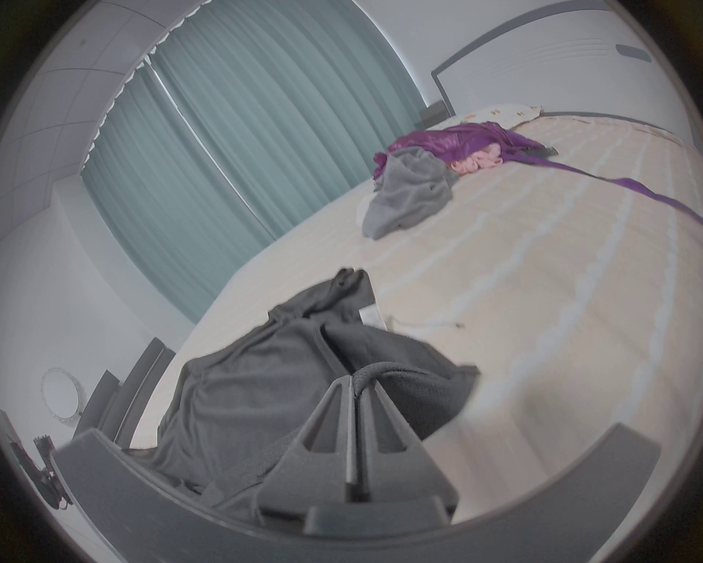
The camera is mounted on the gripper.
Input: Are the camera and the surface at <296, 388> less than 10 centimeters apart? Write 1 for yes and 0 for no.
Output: 0
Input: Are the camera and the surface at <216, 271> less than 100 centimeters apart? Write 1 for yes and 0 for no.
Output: 0
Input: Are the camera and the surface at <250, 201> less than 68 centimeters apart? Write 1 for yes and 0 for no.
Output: 0
